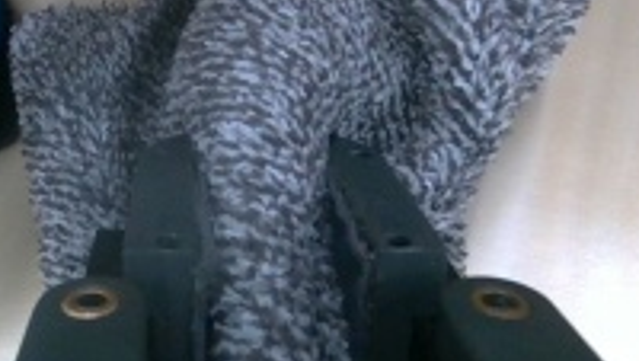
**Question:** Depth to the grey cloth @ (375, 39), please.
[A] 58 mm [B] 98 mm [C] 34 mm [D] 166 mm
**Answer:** [B]

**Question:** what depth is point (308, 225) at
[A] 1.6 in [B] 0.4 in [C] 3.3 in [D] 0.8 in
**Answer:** [C]

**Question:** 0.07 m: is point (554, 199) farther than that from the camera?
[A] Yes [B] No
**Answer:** [A]

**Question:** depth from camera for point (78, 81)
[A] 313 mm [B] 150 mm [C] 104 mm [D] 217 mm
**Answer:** [C]

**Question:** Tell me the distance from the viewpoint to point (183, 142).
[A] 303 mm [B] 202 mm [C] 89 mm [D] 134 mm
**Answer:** [C]

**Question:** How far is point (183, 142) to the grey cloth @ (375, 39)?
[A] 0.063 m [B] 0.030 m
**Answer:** [B]

